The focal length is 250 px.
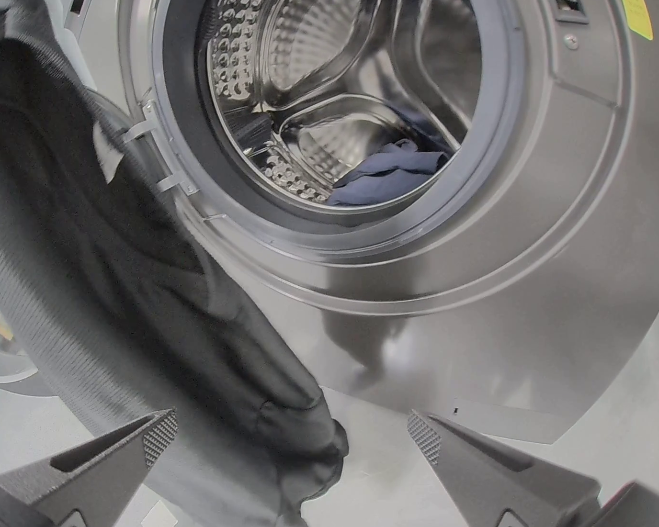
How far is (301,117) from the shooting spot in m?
0.47

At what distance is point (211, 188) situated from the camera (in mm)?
266

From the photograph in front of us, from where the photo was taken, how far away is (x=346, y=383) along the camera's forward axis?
15.10 inches

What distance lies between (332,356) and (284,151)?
1.416ft

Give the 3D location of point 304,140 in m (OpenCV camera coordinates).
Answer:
(-0.047, -0.267, 0.512)

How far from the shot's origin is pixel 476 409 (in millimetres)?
266

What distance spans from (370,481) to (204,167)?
18.80 inches

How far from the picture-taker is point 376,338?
0.915 ft

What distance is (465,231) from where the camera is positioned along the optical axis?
170 millimetres

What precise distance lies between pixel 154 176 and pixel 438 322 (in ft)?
1.16

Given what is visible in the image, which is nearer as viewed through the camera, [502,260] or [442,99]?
[502,260]

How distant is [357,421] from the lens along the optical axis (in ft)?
1.21

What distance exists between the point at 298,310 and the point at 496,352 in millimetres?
231

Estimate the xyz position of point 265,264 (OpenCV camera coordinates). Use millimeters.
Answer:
(-81, 1, 307)

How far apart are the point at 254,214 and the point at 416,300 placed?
0.625 feet

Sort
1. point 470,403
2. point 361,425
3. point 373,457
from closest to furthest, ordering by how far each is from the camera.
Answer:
point 470,403 < point 373,457 < point 361,425

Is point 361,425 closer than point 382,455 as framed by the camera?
No

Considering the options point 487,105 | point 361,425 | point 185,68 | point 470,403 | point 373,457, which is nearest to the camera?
point 487,105

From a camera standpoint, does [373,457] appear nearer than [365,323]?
No

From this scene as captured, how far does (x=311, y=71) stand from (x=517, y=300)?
47.7 centimetres

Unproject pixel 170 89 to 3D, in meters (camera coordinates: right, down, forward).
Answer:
(-0.162, -0.196, 0.206)

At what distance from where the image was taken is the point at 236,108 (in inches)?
16.79

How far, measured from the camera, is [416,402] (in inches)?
12.51
